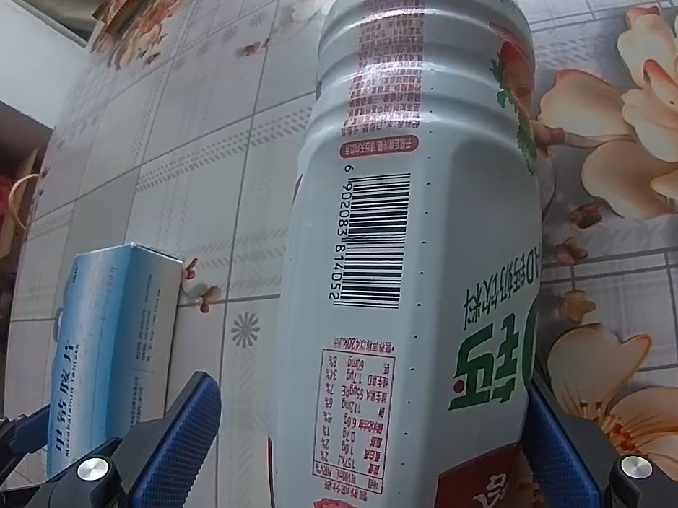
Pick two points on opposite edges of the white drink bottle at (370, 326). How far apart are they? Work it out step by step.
True span ≈ 5.5 cm
Edge pixels: (277, 319), (534, 341)
Span in the image = √((534 - 277)² + (341 - 319)²) = 258 px
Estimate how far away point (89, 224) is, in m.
0.27
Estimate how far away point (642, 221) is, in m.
0.11
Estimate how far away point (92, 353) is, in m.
0.17
